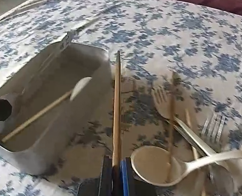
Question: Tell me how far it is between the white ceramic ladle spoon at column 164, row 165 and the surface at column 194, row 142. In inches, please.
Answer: 2.4

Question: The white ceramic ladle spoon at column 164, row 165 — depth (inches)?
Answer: 9.2

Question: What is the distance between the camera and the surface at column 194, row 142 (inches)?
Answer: 10.6

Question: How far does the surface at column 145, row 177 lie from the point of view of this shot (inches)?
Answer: 8.6

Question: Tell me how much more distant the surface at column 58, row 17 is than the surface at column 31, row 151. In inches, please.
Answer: 14.6

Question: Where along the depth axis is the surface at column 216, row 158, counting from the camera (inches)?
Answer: 9.1

